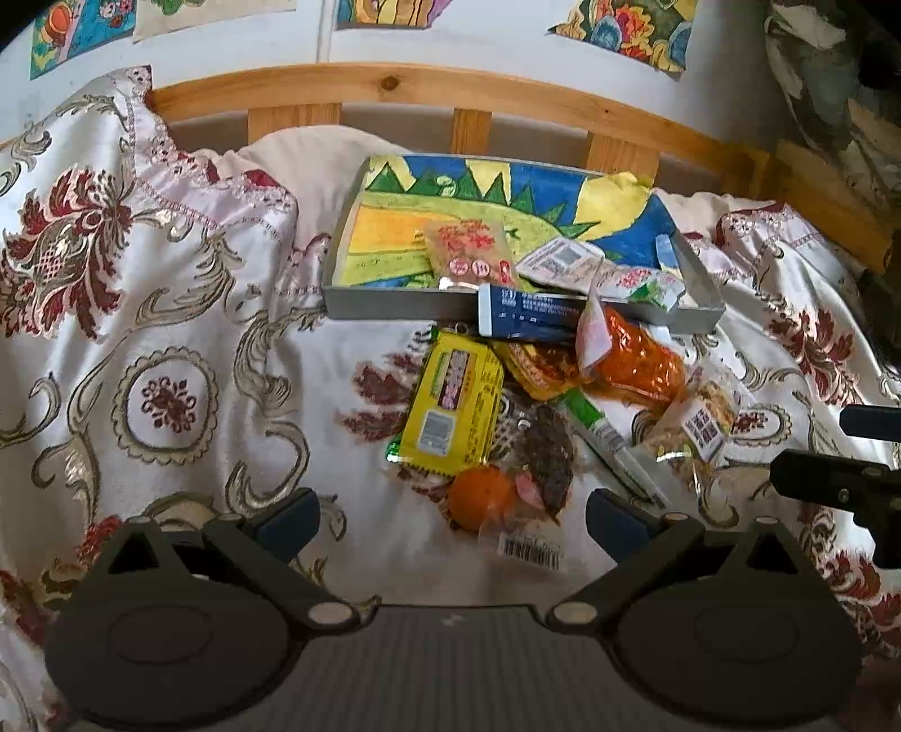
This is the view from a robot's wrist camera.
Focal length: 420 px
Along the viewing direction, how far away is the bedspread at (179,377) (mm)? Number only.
201

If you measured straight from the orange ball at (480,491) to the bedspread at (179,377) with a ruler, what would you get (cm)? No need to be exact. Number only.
18

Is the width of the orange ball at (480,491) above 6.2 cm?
nope

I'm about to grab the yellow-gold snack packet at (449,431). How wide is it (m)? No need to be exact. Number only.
0.05

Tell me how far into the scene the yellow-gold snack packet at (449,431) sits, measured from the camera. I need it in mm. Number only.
234

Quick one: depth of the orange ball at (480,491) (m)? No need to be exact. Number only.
0.20

